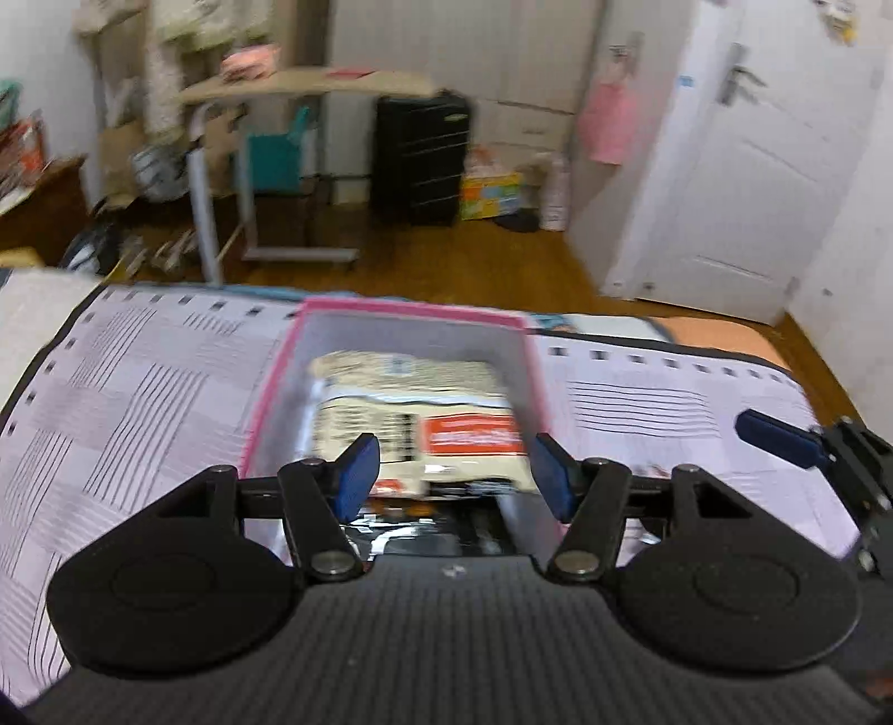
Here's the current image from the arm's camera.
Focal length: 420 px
### Distance, the black suitcase located at [419, 144] to the orange-red label located at [466, 434]? Report lengths in mm. Number only.
1268

### Actual length of the orange-red label located at [466, 434], please. Report lengths in mm. Number only.
68

### Estimate how far from the lens the orange-red label located at [466, 434] is. Report lengths in mm. Number only.
280

### Let me know the depth of the black suitcase. Report lengths in mm. Number only.
1300

